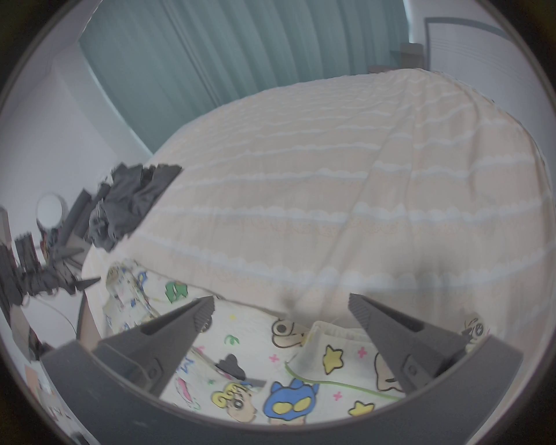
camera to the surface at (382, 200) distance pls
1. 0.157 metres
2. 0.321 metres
1
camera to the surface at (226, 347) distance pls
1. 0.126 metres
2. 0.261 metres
1
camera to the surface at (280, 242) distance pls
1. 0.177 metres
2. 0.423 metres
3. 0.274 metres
1
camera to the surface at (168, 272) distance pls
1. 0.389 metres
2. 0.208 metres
2
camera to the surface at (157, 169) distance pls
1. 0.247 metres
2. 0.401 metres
2
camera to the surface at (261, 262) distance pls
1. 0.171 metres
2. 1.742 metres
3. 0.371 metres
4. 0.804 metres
1
